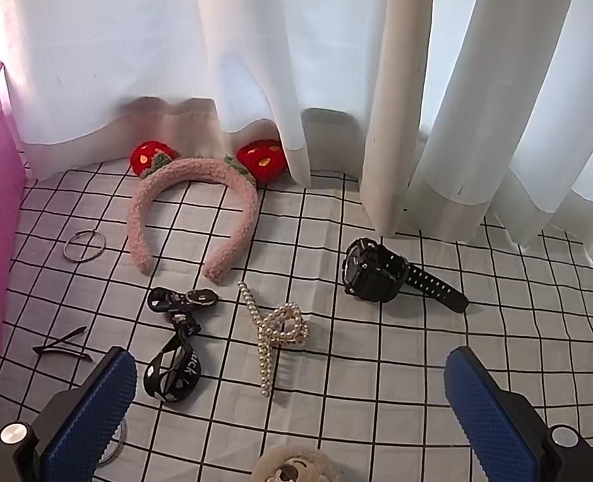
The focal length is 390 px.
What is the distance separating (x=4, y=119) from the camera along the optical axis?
0.378 metres

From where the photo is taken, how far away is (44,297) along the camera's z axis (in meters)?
0.357

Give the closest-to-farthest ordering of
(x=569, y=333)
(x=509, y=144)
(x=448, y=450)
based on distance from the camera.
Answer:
(x=448, y=450)
(x=509, y=144)
(x=569, y=333)

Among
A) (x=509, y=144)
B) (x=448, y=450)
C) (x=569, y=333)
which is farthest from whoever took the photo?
(x=569, y=333)

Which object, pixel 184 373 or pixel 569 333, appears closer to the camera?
pixel 184 373

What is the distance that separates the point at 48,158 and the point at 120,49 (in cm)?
18.1

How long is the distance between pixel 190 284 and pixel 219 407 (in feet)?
0.427

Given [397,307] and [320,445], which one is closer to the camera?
[320,445]

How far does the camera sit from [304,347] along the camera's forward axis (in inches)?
13.69

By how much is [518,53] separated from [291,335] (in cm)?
30.6

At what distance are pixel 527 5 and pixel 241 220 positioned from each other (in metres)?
0.344

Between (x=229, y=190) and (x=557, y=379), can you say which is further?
(x=229, y=190)

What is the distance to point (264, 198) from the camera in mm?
457

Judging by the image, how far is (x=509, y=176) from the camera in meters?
0.420

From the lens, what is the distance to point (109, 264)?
389mm

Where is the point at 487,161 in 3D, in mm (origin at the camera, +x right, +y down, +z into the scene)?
(185, -78, 338)

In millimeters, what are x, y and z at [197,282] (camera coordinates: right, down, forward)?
(-100, 42, 384)

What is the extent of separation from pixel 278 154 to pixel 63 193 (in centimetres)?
29.1

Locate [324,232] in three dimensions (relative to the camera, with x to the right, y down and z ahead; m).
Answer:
(0.031, -0.009, 0.430)

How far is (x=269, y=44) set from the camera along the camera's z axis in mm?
303

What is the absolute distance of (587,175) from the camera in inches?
15.03

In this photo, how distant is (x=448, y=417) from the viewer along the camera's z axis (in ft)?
1.024

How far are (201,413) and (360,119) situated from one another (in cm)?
34.8
